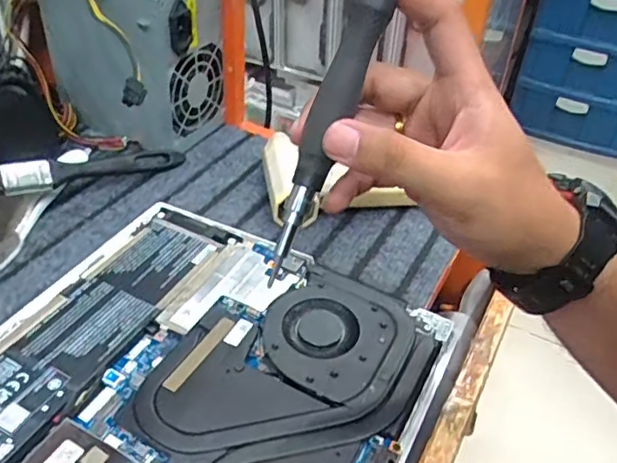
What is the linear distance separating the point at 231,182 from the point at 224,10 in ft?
0.515

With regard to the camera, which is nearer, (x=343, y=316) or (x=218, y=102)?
(x=343, y=316)

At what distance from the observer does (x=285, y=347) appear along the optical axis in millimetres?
364

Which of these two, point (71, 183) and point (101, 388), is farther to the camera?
point (71, 183)

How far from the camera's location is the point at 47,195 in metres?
0.479

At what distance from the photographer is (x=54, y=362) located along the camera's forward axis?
1.143 feet

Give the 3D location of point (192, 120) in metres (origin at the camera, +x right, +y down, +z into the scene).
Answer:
(-0.110, -0.105, 0.558)

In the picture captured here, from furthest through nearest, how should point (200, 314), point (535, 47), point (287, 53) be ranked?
point (535, 47), point (287, 53), point (200, 314)

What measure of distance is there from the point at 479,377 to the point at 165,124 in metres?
0.341

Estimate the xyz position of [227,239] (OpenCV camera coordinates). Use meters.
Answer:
(-0.060, 0.006, 0.442)

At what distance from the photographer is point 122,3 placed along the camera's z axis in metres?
0.469

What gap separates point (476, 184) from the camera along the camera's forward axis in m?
0.258

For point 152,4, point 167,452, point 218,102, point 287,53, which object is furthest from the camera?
point 287,53

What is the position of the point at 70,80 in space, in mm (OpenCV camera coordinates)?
(-225, -143, 558)

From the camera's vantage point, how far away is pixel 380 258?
0.464 m

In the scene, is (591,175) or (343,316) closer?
(343,316)

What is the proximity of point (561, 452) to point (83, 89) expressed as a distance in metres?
0.941

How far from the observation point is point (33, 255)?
0.445 metres

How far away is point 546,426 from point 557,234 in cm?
86.7

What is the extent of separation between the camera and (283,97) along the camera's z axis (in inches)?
45.90

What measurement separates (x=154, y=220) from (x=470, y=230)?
0.873 feet

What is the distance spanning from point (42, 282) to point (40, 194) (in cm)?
7.9

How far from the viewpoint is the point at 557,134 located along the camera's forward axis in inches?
85.95
